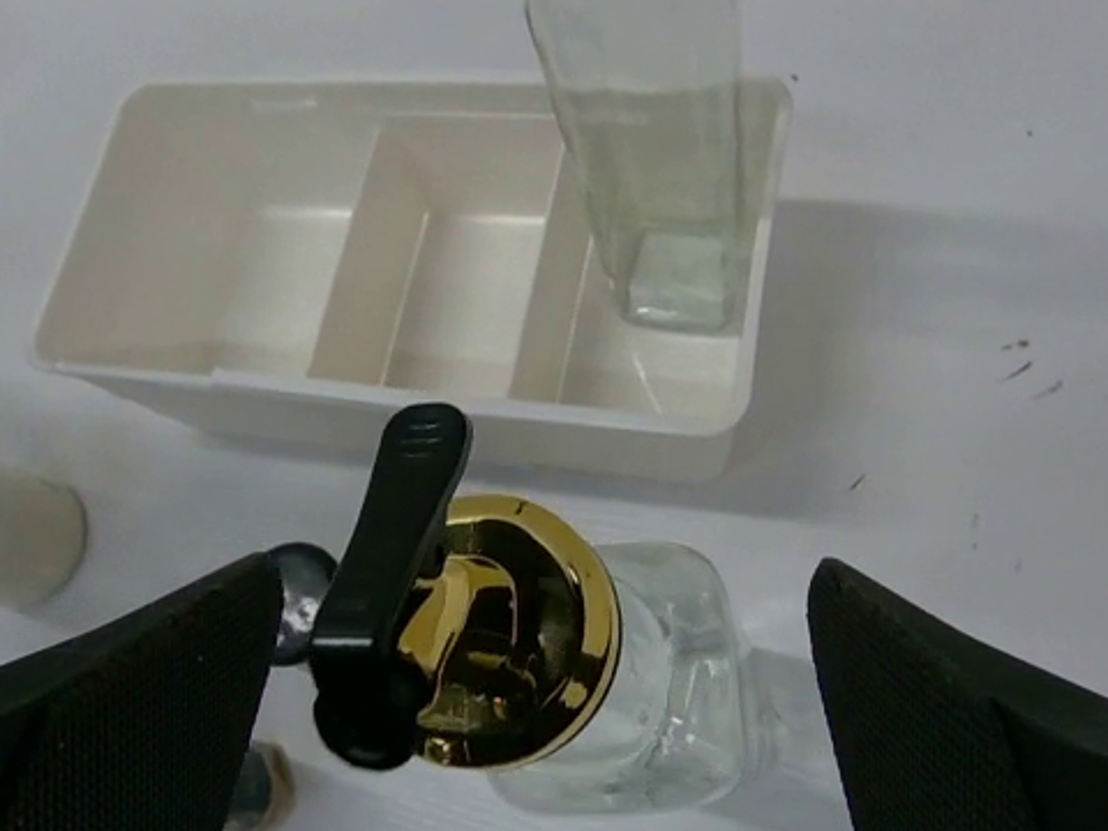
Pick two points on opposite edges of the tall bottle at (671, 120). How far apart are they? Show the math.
Real span ≈ 5.7 cm
Edges: (558, 124), (738, 118)
Span in the image = √((738 − 558)² + (124 − 118)²) = 180 px
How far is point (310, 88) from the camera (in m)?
0.38
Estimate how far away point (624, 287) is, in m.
0.39
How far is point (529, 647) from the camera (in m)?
0.11
